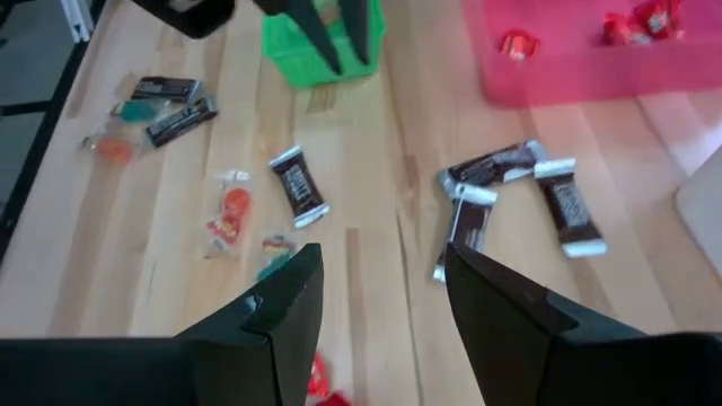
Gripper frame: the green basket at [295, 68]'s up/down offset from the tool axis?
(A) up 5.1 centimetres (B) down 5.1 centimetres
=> A
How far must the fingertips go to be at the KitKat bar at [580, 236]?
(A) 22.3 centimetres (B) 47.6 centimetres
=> A
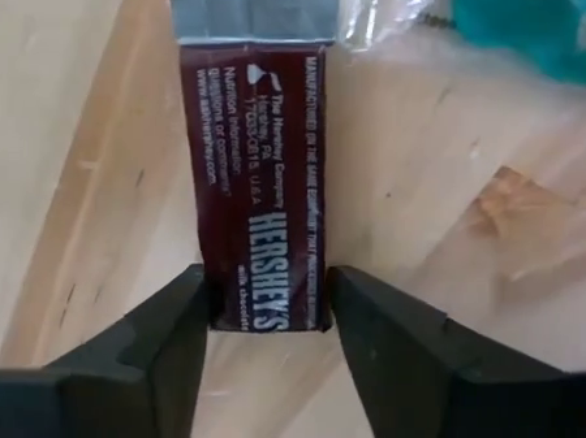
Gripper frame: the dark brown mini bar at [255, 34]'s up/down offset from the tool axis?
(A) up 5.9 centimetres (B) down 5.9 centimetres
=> A
